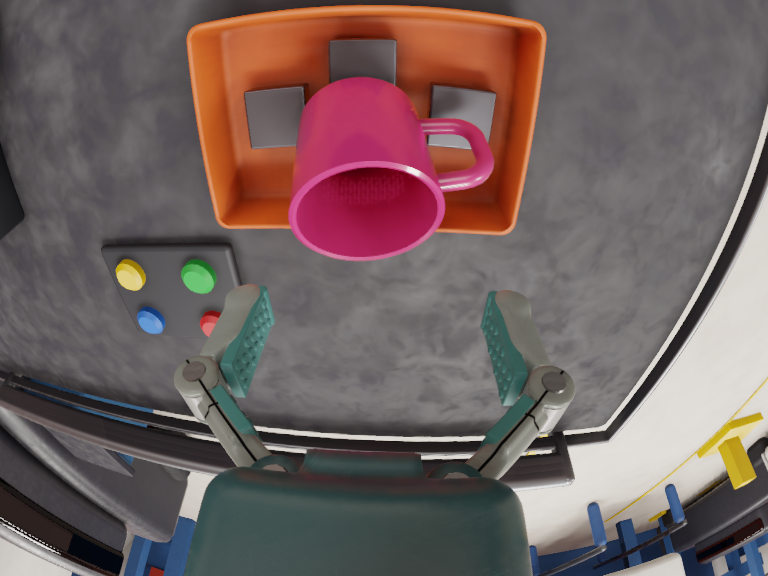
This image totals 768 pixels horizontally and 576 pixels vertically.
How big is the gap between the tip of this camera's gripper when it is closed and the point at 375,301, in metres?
0.25

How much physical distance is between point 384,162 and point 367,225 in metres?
0.08

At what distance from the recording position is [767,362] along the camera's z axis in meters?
1.88

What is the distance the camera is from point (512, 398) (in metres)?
0.10

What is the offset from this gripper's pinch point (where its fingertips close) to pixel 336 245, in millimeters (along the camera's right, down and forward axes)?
(-28, -32, 113)

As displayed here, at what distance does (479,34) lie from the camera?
0.21 m

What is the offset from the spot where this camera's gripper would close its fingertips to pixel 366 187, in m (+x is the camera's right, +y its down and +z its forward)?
(-0.010, -0.078, 0.142)

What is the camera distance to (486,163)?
19.7cm

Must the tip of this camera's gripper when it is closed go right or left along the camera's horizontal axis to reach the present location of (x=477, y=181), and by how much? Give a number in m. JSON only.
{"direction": "right", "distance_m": 0.054}

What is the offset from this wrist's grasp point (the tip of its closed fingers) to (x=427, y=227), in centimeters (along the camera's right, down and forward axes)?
(2.8, -4.1, 9.8)

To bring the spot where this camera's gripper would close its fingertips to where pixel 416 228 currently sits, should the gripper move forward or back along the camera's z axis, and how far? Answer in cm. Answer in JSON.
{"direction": "forward", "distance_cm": 10.8}

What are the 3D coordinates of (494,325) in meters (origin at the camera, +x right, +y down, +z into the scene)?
(0.033, 0.011, 0.108)

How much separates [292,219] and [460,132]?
0.386ft

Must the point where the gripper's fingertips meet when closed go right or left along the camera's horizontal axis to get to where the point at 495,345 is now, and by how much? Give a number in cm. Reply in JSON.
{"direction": "right", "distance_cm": 3.5}

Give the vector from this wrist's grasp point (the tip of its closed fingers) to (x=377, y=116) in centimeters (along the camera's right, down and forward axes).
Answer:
(-0.1, -9.6, 6.3)

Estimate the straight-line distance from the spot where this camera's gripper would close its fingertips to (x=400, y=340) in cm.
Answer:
28.5

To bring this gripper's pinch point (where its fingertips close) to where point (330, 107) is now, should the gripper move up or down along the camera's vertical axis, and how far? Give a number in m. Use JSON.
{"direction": "up", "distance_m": 0.107}

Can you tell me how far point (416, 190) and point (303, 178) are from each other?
0.279 ft

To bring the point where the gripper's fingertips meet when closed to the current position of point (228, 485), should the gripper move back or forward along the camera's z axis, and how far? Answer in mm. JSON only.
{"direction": "back", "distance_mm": 68}

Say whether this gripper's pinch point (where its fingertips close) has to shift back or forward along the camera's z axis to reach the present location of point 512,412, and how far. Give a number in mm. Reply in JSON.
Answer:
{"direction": "back", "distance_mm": 41}
